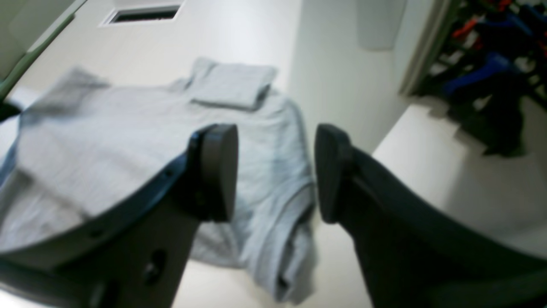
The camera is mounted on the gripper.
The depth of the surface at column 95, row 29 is 60.3 cm.
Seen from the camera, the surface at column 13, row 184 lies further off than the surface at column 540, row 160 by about 7.7 cm.
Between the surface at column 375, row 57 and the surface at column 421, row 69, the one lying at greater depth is the surface at column 375, row 57.
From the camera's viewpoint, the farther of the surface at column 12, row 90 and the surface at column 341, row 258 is the surface at column 12, row 90.
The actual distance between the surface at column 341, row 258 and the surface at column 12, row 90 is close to 76.9 cm.
